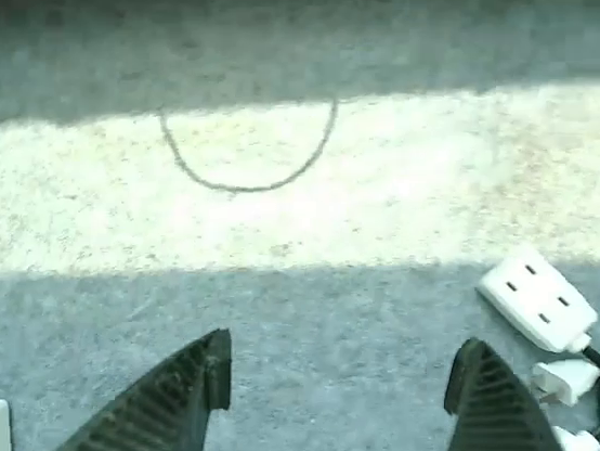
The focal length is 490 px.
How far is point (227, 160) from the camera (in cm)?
25.5
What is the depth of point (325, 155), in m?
0.25
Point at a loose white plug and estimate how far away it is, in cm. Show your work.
Pixel: (565, 377)
Edge pixels: (566, 360), (566, 404)
Span in the image = 404 - 360 = 44 px
True span ~ 2.1 cm
Depth = focal length * true span / span in the image = 490 * 2.1 / 44 = 23.4 cm
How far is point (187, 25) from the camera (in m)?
0.25
